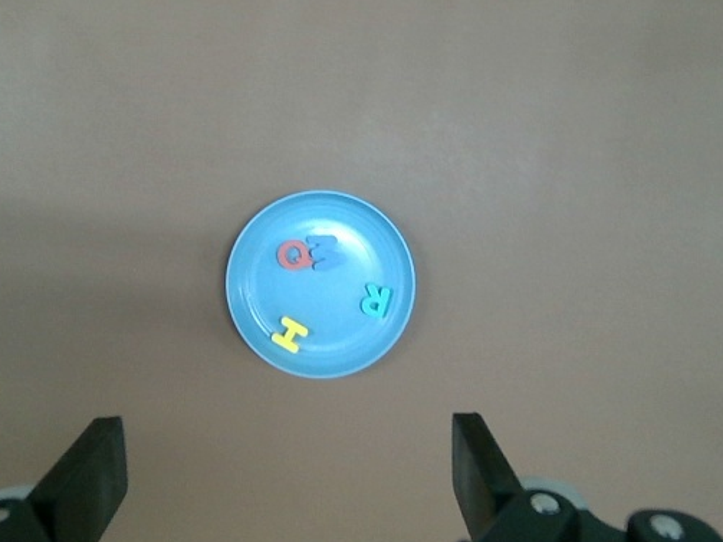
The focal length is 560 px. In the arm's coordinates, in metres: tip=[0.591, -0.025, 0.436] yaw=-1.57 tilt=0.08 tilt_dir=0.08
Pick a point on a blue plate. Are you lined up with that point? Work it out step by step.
Blue plate: at (321, 275)
Going straight down, the gripper lands at: (316, 262)
Error right in the image: about 0.006 m
Error up in the image: about -0.014 m
Image right, in the arm's axes = (cos(yaw), sin(yaw)) = (cos(-1.57), sin(-1.57)) = (0.001, -1.000)
Image up, in the arm's axes = (-sin(yaw), cos(yaw)) = (1.000, 0.001)
Move = error right * image right + error up * image up = 0.006 * (0.001, -1.000) + (-0.014) * (1.000, 0.001) = (-0.014, -0.006) m
Target = tip + move = (0.591, -0.025) + (-0.014, -0.006) = (0.577, -0.031) m
Distance to move = sqrt((-0.014)^2 + (-0.006)^2) = 0.015 m
Lined up (within 0.02 m)? 0.015 < 0.02, so yes
